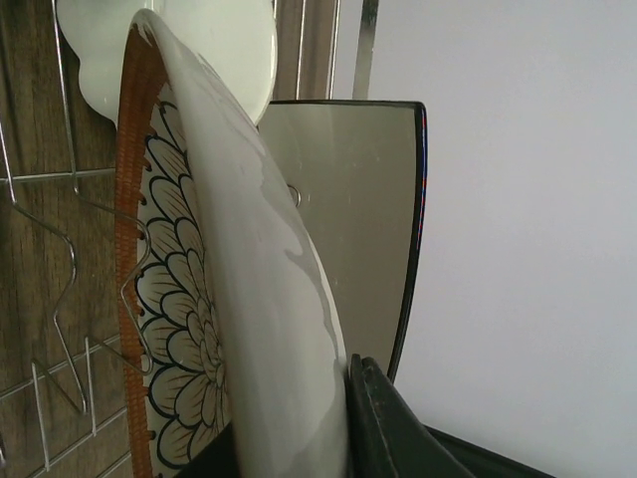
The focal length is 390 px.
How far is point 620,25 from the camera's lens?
1.224 feet

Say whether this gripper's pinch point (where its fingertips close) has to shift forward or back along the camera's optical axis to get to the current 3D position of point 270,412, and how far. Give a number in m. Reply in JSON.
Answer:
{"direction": "back", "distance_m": 0.033}

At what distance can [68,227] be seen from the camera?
0.235 metres

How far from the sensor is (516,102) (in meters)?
0.425

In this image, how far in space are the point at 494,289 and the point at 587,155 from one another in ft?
0.593

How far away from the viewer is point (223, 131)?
0.074m

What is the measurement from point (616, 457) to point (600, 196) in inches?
12.55

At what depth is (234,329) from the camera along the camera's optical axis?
2.48 inches

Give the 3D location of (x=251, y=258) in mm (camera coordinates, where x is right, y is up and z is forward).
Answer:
(-11, -3, 68)

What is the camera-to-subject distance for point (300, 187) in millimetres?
299

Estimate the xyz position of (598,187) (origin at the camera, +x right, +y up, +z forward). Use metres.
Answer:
(0.301, 0.055, 0.410)

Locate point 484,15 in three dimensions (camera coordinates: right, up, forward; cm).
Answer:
(18.3, 24.4, 41.9)

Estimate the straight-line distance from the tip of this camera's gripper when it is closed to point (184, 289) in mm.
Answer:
95

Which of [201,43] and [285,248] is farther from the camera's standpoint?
[201,43]

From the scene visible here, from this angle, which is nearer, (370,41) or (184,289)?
(184,289)

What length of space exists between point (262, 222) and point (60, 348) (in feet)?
0.804

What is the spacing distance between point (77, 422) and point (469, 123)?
0.471 metres

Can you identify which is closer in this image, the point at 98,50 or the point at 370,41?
the point at 98,50

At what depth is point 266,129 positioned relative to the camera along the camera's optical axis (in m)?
0.324

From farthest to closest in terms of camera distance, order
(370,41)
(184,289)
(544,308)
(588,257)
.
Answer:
1. (544,308)
2. (588,257)
3. (370,41)
4. (184,289)

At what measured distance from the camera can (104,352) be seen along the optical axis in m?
0.278

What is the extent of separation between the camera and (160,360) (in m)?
0.174

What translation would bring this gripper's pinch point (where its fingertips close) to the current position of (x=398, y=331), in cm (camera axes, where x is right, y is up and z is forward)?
(3.9, -1.1, 9.6)

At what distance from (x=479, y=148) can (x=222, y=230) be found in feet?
1.474

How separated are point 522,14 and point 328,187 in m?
0.325

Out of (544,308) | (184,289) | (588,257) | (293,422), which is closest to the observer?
(293,422)

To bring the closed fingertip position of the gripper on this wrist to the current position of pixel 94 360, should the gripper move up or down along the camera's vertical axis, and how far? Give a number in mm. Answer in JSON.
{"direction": "down", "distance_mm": 52}
